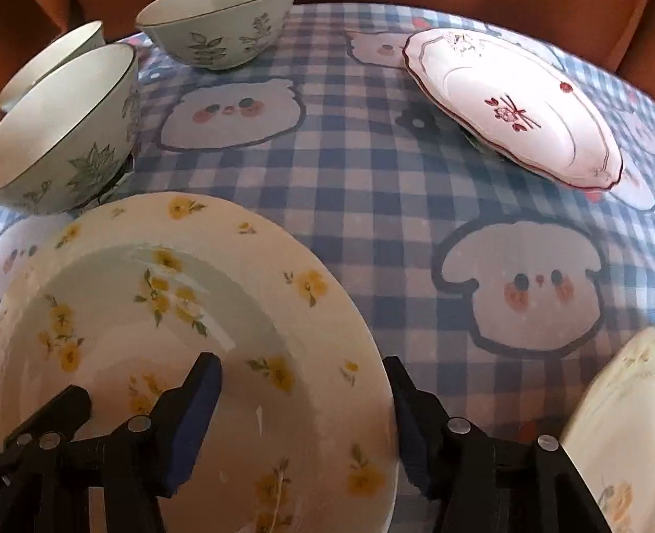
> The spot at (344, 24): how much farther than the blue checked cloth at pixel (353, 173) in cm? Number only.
8.6
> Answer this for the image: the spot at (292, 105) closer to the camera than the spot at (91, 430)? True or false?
False.
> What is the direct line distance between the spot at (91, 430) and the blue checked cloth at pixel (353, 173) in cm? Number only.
18.7
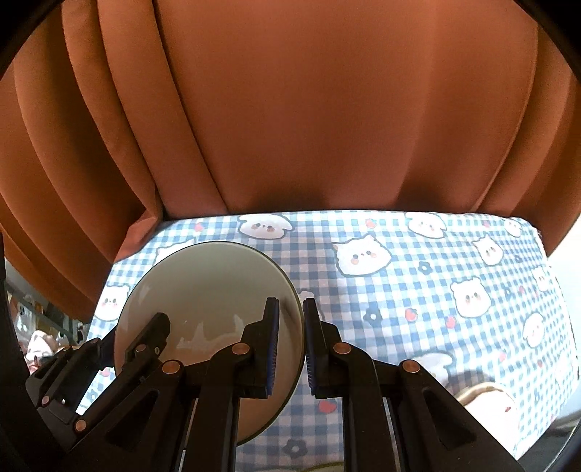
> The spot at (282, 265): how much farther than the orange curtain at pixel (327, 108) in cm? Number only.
9.3
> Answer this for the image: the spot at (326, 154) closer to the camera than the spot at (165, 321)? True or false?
False.
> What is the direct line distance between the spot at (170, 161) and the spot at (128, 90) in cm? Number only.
14.3
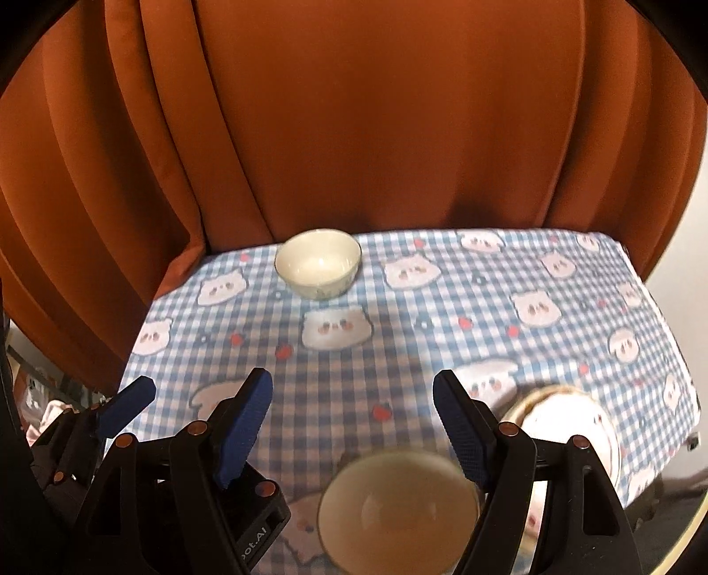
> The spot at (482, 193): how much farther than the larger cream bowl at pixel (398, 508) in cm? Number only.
28.1
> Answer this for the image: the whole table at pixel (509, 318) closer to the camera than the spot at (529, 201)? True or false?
True.
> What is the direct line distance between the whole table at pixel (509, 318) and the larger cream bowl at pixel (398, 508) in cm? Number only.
32.1
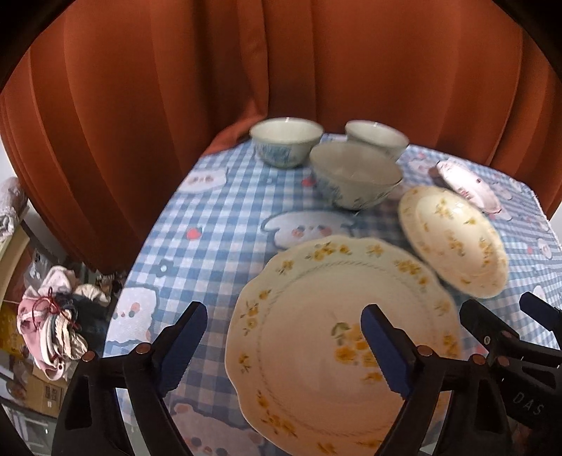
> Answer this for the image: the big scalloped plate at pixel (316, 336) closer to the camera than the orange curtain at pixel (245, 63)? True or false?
True.
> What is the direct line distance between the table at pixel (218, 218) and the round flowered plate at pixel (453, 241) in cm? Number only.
34.6
